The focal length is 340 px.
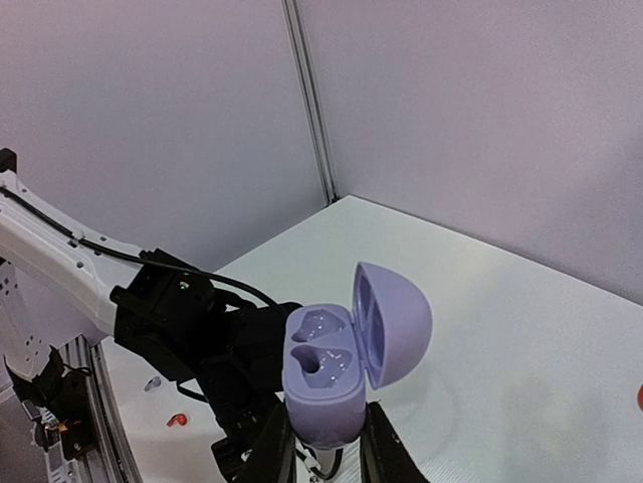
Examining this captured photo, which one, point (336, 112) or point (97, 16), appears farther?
point (336, 112)

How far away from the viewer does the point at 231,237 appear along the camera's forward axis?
806 millimetres

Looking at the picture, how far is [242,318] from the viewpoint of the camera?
265mm

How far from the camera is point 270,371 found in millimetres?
248

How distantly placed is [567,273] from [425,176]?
1.113ft

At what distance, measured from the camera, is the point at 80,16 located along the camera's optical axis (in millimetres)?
428

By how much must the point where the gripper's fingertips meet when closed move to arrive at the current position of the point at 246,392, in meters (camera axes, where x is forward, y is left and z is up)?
(0.174, 0.066, -0.076)

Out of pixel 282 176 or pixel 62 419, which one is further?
pixel 282 176

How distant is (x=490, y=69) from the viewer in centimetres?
45.0

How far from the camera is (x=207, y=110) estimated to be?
667 mm

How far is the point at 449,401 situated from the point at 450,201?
40.7cm

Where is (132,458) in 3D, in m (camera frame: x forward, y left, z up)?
(0.362, 0.268, -0.306)

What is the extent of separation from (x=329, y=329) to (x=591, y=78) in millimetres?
499

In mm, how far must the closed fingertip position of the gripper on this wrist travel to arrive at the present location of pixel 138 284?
200

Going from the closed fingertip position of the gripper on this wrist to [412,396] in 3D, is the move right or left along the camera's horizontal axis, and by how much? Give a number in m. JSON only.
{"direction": "right", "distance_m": 0.111}

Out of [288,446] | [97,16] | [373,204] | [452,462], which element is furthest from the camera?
[373,204]

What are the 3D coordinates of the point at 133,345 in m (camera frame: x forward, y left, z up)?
(0.231, 0.148, -0.082)

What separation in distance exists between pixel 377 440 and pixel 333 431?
0.012 m

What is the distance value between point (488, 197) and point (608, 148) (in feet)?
0.810

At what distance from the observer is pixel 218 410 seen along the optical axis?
10.57 inches

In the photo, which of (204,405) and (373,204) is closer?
(204,405)

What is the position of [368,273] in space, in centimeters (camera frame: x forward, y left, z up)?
(9.4, -1.2, -0.9)

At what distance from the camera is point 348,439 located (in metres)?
0.080

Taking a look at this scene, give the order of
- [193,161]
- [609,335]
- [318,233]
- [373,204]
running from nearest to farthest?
[609,335], [193,161], [318,233], [373,204]

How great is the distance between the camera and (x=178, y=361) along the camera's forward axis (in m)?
0.232

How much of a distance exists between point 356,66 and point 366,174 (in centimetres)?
26.0

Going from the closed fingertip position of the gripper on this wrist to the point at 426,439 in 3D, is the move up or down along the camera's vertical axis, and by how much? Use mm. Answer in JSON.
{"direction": "down", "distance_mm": 177}
